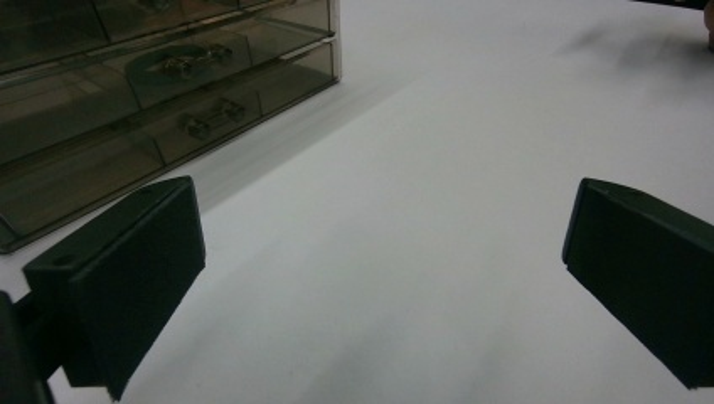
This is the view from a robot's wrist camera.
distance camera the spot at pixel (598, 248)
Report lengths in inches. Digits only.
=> 3.2
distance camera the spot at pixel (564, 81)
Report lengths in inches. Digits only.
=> 11.8
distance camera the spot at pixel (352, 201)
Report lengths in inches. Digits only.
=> 7.5
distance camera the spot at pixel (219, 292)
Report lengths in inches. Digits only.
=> 5.9
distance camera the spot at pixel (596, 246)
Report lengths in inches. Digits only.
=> 3.2
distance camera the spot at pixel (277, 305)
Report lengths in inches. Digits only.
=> 5.7
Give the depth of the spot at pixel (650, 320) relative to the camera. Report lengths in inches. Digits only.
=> 2.7
